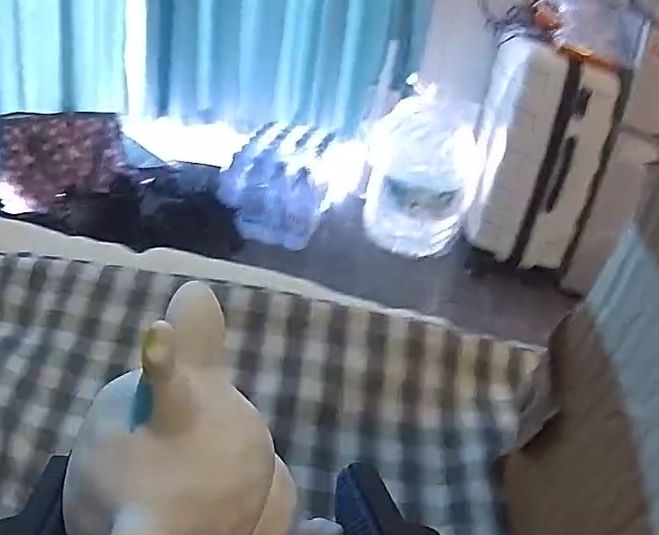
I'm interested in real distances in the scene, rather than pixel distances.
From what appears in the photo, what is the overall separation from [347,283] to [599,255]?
0.733 metres

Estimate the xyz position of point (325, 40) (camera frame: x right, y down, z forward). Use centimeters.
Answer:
(1.1, -73.4, 177.1)

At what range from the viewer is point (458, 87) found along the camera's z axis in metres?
1.729

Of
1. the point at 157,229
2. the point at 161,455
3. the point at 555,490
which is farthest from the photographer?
the point at 157,229

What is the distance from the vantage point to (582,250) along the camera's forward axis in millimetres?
1511

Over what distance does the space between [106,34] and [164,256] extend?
1613 millimetres

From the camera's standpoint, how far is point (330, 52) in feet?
5.872

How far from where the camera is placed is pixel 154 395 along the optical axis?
84 mm

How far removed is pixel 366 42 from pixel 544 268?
882 millimetres

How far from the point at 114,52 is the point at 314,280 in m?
1.016

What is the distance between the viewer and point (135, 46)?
1.780 meters

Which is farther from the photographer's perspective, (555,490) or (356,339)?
(356,339)

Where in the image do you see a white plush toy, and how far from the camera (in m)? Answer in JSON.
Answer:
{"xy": [177, 489], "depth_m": 0.081}

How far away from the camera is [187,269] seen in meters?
0.294

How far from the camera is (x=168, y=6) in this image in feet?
5.727

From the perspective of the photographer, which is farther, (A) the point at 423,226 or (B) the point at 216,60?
(B) the point at 216,60

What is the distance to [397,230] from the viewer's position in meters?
1.563

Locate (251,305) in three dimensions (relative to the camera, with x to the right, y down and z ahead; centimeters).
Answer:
(-3.6, 1.8, 26.6)
